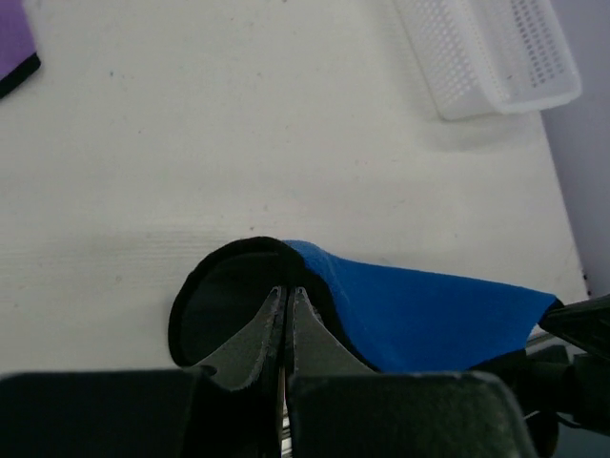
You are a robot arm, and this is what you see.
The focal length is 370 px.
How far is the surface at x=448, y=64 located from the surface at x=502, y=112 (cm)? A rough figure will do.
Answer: 10 cm.
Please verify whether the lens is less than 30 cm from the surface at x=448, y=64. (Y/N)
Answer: N.
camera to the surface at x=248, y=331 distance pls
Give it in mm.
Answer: 97 mm.
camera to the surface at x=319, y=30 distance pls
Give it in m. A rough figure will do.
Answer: 0.50 m.
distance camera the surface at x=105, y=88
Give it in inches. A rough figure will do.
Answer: 14 in.
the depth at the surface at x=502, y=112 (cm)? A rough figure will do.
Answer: 48 cm.
